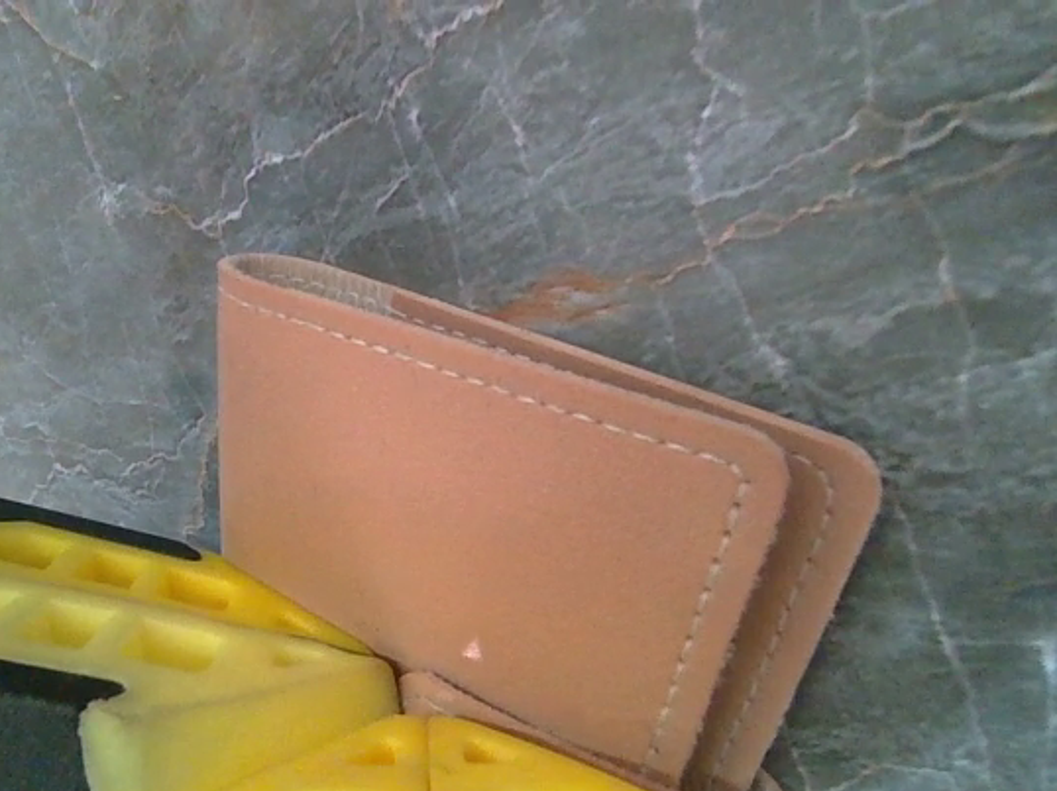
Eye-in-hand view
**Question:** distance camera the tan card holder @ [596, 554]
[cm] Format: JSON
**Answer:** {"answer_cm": 7.7}

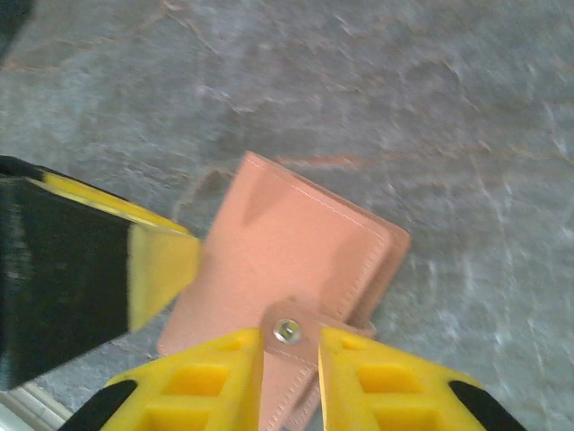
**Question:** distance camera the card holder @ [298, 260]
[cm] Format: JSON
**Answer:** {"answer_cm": 14.0}

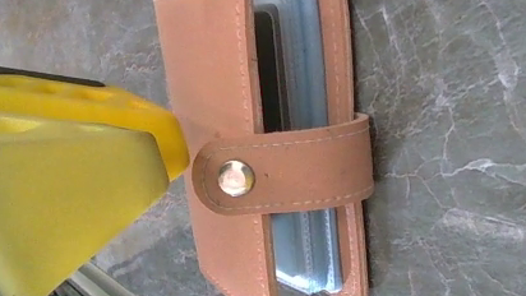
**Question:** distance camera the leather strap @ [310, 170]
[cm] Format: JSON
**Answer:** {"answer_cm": 12.9}

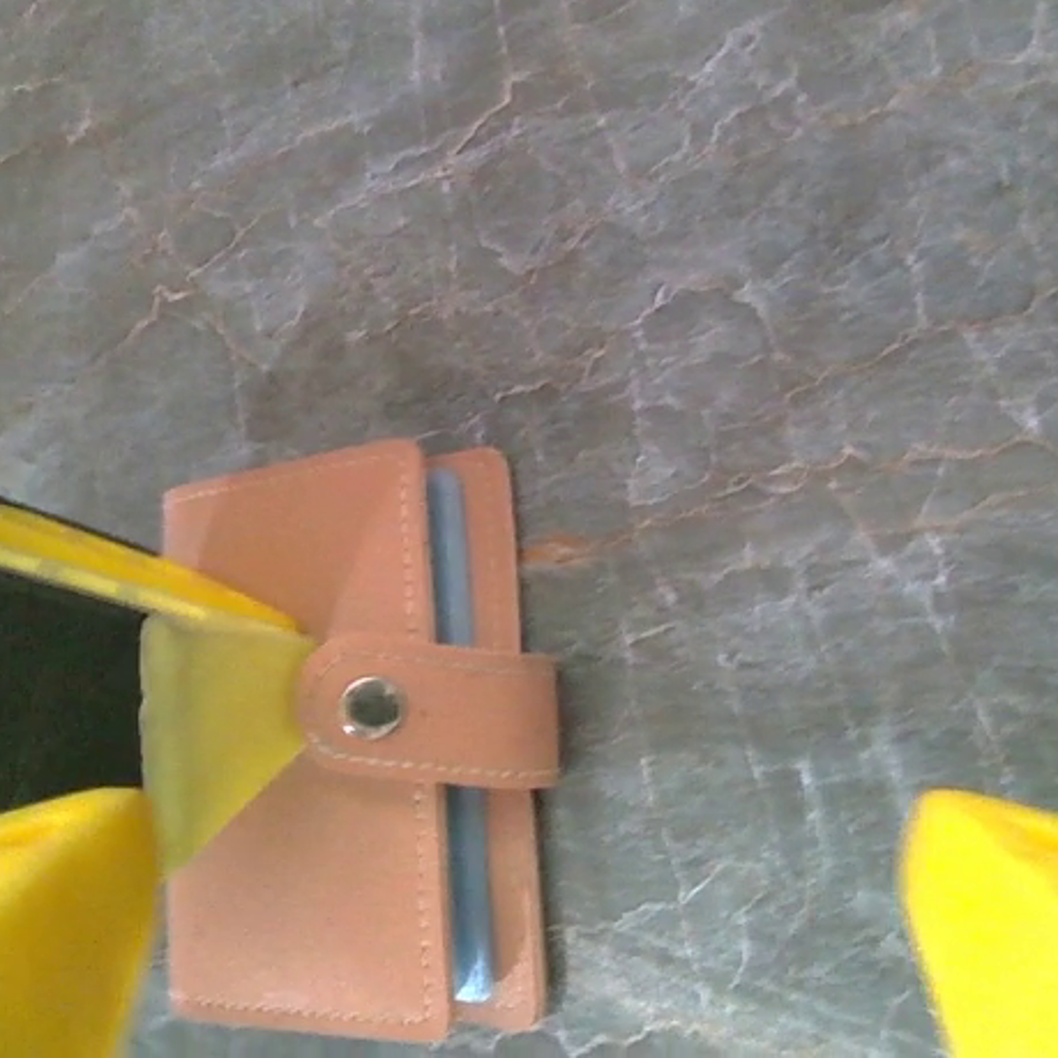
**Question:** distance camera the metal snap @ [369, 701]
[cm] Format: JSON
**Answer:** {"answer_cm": 14.4}

